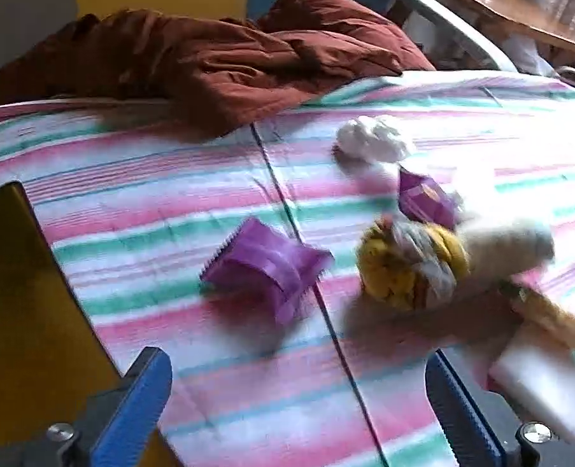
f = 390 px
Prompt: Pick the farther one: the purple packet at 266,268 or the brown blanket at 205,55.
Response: The brown blanket

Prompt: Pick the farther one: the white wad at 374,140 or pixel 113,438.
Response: The white wad at 374,140

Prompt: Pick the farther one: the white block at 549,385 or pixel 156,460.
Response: The white block at 549,385

